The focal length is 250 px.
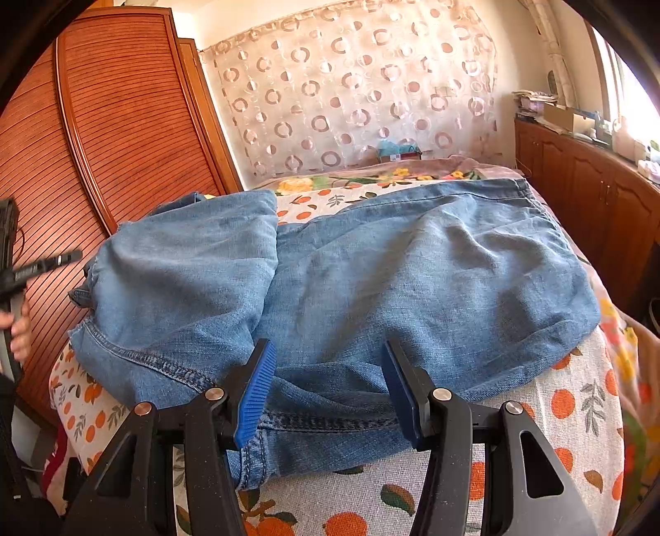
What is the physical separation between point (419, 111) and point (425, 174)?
852mm

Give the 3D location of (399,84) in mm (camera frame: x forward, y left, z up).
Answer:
(1412, -510, 1434)

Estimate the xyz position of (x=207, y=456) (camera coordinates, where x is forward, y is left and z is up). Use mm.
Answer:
(52, 33, -48)

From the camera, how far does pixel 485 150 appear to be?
1.53 metres

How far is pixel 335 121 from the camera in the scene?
5.602ft

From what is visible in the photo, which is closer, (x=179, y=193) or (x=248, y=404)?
(x=248, y=404)

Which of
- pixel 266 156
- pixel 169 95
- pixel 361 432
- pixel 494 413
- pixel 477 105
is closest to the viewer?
pixel 494 413

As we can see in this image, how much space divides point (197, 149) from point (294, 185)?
0.56 meters

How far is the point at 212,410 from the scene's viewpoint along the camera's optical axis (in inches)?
2.76

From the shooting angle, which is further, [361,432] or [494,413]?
[361,432]

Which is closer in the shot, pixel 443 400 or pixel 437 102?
pixel 443 400

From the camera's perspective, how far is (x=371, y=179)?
121.2 centimetres

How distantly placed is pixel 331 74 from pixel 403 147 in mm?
793

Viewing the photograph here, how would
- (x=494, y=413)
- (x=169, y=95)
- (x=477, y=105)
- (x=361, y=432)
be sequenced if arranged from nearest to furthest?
(x=494, y=413), (x=361, y=432), (x=169, y=95), (x=477, y=105)

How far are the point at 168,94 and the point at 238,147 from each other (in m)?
1.26

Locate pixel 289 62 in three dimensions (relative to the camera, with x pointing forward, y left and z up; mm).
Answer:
(1404, 301, 1664)

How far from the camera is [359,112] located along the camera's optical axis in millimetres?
1635

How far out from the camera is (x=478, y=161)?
160.3 cm

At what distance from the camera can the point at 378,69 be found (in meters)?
1.35

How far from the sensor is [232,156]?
2.05 meters

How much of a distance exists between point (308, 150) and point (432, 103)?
1073 millimetres

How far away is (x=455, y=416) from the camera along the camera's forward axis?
0.07 metres

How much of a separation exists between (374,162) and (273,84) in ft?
3.47
